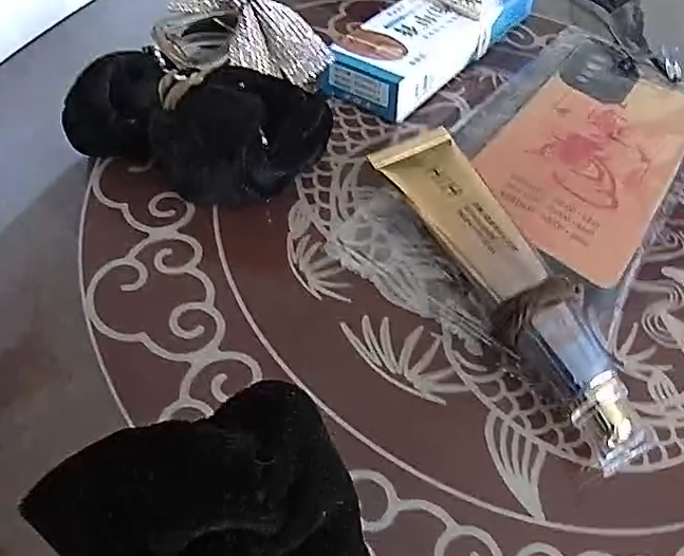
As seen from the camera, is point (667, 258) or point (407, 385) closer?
point (407, 385)

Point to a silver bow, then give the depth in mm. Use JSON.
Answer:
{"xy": [248, 8], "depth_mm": 244}

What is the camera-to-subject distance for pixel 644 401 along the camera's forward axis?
7.85 inches

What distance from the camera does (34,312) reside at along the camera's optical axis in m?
0.212

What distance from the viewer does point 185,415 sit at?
18.9 centimetres

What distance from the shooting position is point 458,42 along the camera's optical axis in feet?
0.919

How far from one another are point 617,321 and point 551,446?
58 millimetres

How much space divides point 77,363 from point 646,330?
19.7cm

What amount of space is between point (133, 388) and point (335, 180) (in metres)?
0.111

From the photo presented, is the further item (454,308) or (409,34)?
(409,34)

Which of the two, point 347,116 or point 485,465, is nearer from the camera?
point 485,465

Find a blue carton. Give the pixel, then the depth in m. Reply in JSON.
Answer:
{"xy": [428, 35], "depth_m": 0.278}

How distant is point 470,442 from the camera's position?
7.39 inches

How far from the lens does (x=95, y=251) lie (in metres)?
0.228

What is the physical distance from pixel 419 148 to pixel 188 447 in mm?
168

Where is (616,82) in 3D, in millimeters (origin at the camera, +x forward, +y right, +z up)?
(287, 131, 101)

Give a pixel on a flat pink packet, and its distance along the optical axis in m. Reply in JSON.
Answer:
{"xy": [597, 172], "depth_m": 0.246}

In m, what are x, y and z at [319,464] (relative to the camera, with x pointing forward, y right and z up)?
(0.108, -0.004, -0.032)

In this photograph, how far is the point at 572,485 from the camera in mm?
181

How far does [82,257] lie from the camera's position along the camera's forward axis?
226mm

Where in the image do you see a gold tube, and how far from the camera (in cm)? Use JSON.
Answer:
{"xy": [492, 230], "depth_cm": 21.0}
